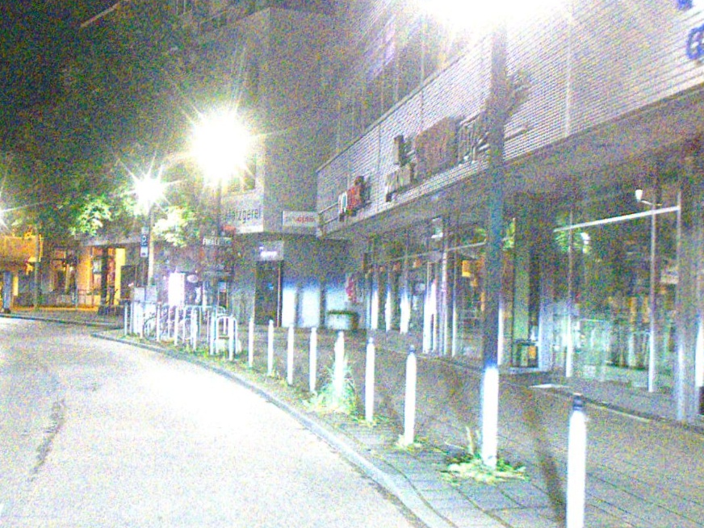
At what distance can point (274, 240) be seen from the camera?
4803 centimetres

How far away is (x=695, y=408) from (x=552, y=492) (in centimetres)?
619

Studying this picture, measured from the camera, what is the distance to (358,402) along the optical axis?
1631 centimetres

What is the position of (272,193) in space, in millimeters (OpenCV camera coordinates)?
(-2864, -2427, 46719)

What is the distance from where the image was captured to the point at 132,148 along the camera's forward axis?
51.7 metres

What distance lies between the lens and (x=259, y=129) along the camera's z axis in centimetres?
4726

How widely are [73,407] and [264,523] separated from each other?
8.88 metres

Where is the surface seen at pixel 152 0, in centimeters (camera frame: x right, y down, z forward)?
(-739, -932, 4797)

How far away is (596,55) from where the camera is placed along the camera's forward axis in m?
14.5

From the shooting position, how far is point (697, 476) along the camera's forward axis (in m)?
10.8

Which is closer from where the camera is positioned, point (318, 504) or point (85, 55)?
point (318, 504)

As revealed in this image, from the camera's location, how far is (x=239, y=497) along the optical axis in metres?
9.68

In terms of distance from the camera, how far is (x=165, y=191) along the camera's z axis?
4607cm

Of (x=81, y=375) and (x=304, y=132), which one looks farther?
(x=304, y=132)

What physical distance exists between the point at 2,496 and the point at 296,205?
37.9m

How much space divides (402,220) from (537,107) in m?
14.2

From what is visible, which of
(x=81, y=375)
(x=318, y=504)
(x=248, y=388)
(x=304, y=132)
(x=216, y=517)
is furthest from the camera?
(x=304, y=132)

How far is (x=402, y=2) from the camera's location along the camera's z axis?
84.4 feet

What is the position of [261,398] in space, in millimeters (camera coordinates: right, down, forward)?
(-1289, 1819, 18476)

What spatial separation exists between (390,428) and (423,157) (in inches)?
386

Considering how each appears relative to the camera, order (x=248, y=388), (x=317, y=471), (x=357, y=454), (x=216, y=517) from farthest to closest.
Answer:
1. (x=248, y=388)
2. (x=357, y=454)
3. (x=317, y=471)
4. (x=216, y=517)

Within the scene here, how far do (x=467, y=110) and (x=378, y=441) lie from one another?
9.05m
